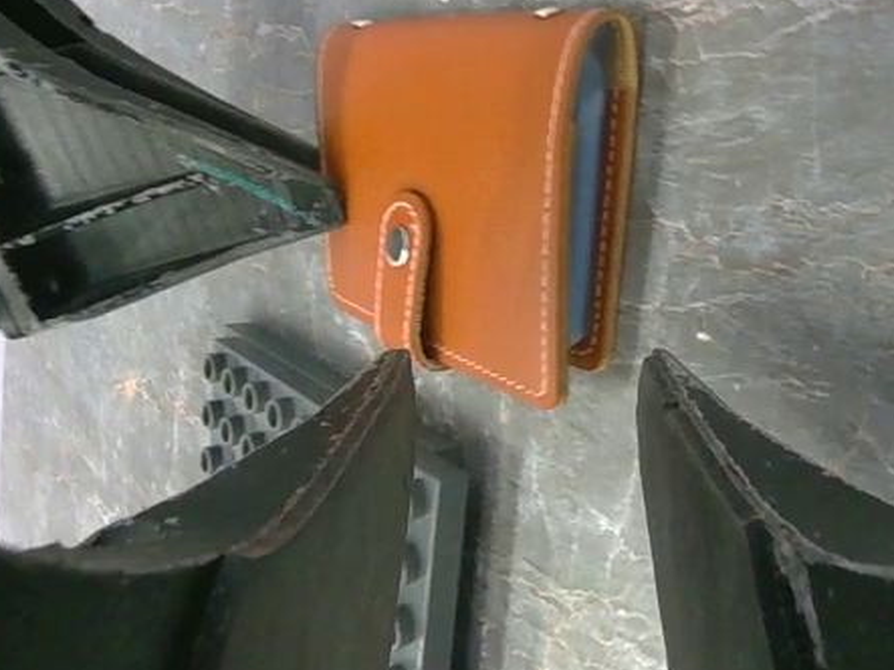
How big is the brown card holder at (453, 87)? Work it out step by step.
Actual size ≈ 7.8 cm
Edges: (477, 15), (477, 376)
Size in pixels = 376 − 15 = 361 px
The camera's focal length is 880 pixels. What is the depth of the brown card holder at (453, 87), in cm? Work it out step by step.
Depth = focal length × actual size ÷ size in pixels = 880 × 7.8 ÷ 361 = 19.0 cm
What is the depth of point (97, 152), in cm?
21.3
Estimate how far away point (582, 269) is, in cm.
17.3
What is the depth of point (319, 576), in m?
0.075
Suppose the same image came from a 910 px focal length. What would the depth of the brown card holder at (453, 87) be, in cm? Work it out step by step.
Depth = focal length × actual size ÷ size in pixels = 910 × 7.8 ÷ 361 = 19.7 cm
